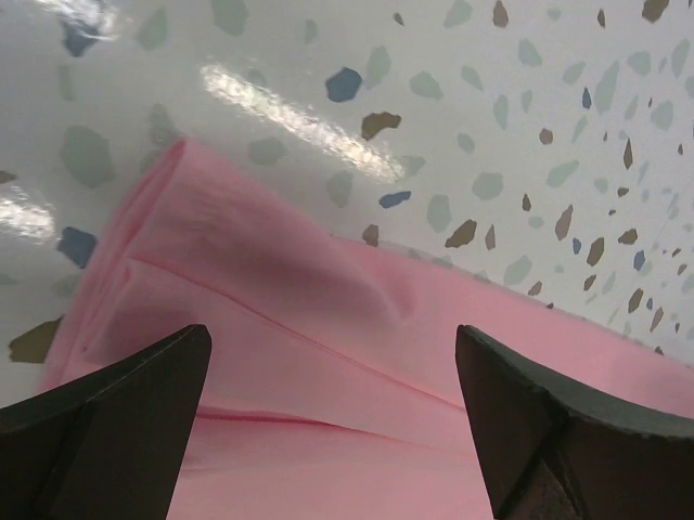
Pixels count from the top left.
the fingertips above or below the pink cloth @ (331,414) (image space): above
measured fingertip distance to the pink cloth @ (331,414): 79 millimetres
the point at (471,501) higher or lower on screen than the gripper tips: lower
